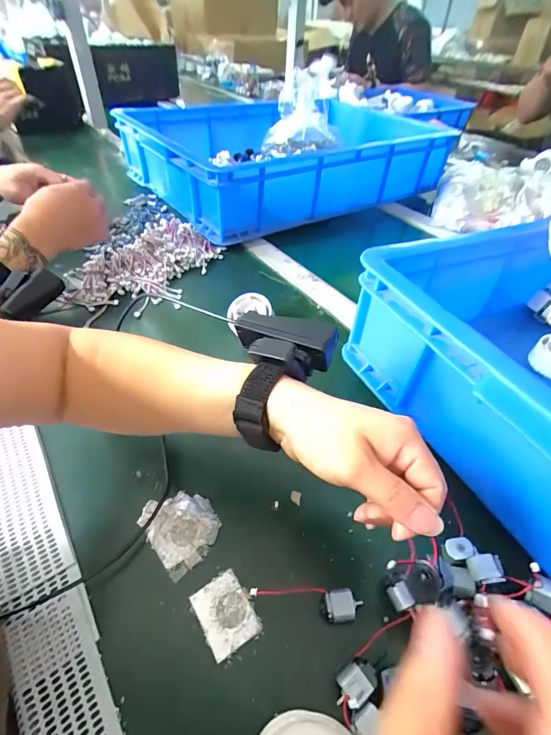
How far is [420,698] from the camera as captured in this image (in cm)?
11.0

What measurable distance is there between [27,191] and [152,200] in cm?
21.2

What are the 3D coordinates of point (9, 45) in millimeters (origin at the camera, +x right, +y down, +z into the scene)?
(-1116, -1352, 1539)

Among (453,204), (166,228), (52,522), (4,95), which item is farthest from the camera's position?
(4,95)

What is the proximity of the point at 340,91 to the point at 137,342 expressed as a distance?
1.260 meters

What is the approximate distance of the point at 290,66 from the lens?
5.818 feet

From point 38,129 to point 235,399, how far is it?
119.8cm

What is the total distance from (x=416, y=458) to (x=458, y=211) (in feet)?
2.074

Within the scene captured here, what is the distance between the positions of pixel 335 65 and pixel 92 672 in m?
1.765

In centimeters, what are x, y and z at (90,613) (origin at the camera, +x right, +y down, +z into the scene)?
(-13.3, 17.7, 26.4)

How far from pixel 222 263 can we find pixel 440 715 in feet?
1.878

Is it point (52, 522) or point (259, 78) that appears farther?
point (259, 78)

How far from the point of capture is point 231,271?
0.581 meters

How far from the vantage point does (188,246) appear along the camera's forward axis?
0.568 m

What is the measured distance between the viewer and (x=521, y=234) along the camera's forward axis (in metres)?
0.385

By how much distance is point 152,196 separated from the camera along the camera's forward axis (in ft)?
2.427

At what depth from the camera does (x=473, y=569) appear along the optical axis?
26.4 centimetres

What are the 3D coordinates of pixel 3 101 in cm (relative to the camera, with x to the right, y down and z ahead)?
(-63.2, -61.9, 85.3)

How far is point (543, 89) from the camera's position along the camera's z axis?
0.987 meters

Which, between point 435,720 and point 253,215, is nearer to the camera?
point 435,720

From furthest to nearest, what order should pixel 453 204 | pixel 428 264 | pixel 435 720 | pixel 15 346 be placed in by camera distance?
pixel 453 204
pixel 428 264
pixel 15 346
pixel 435 720

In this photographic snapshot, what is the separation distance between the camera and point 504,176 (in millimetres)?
730

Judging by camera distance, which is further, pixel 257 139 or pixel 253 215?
pixel 257 139
